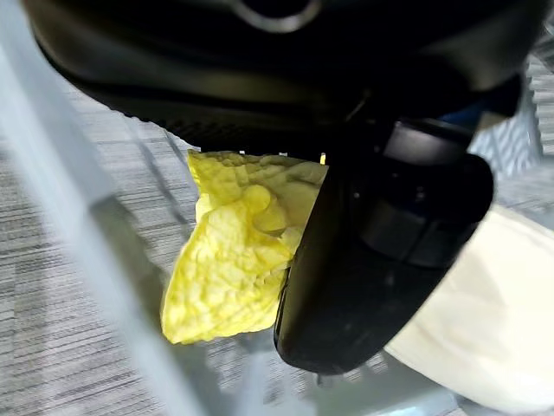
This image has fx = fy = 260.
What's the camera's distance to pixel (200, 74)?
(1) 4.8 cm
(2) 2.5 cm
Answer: (1) 4.8 cm
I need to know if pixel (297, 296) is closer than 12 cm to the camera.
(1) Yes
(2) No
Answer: (1) Yes
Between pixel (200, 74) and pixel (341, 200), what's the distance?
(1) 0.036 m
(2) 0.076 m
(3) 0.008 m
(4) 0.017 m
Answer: (1) 0.036 m
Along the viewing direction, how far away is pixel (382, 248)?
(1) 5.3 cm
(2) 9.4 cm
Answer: (1) 5.3 cm
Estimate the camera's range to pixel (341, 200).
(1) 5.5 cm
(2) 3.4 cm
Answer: (1) 5.5 cm
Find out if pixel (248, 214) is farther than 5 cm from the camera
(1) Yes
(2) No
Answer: (1) Yes
